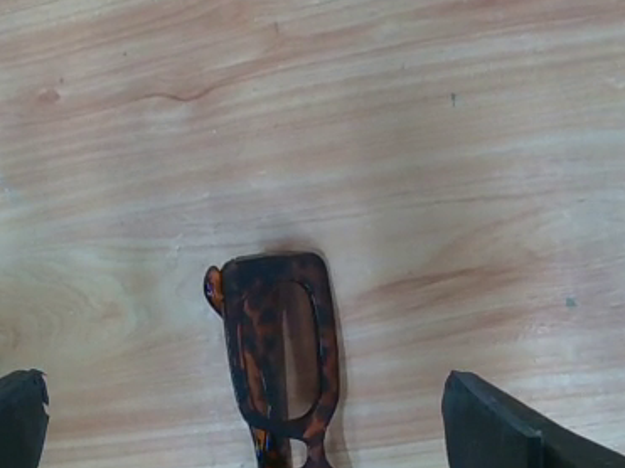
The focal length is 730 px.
The distance from the camera to the point at (144, 408) is 28.9 cm.
In the depth comparison of the point at (145, 411) and the point at (603, 63), the closer one is the point at (603, 63).
The sunglasses at (287, 441) lies at roughly 25.5 cm from the camera.
